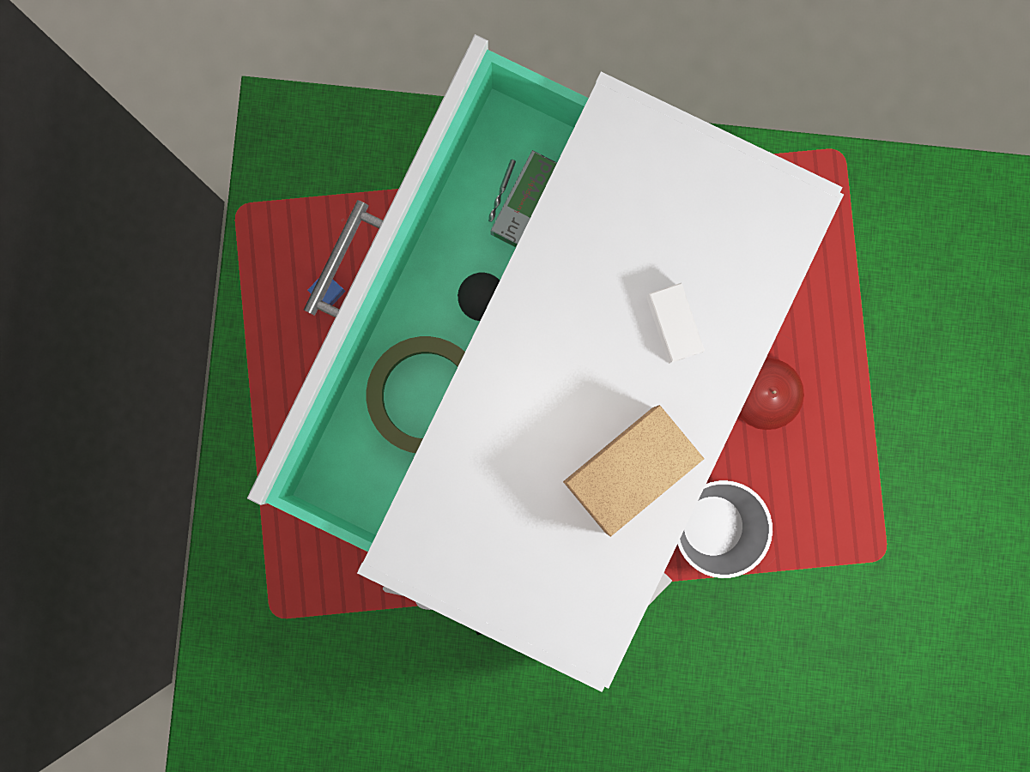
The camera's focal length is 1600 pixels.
Can you tell how far point [736, 164] is from the camera?
1.30m

What's the 3D distance the box @ [633, 470] to the ball @ [476, 294]?
0.24m

For the log: distance between the cup @ [726, 530] and point [834, 512]?
0.11m

Okay, point [481, 473] versus the cup @ [726, 530]: which one's closer to the camera?
point [481, 473]

What is the true 3D distance from point [503, 259] to point [736, 164]?
0.24m

Quick sanity check: the box @ [633, 470] more than 0.6m out from the camera? Write 1 for yes and 0 for no.
1

